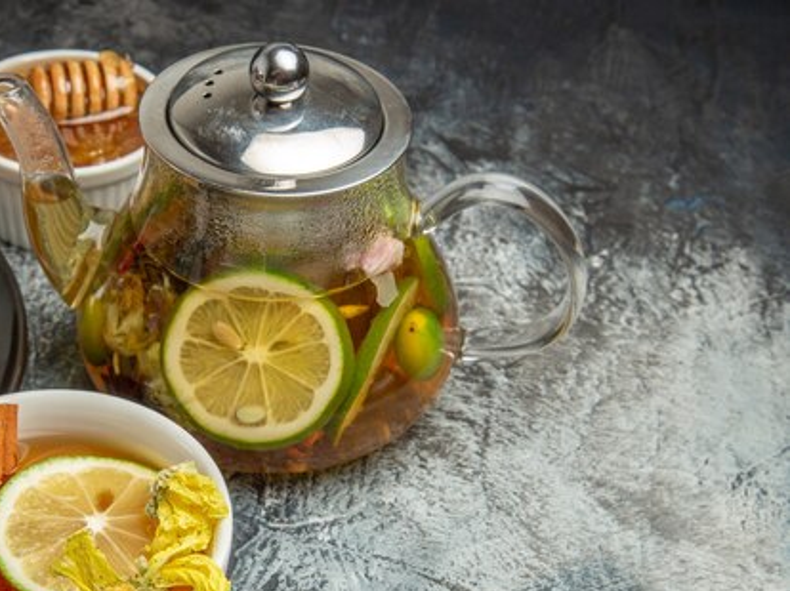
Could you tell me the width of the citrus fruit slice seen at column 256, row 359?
About 5.5 cm
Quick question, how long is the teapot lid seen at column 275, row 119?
About 7.7 cm
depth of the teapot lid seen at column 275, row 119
About 62.5 cm
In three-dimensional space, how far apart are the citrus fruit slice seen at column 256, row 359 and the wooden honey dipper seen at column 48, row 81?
About 18.7 cm
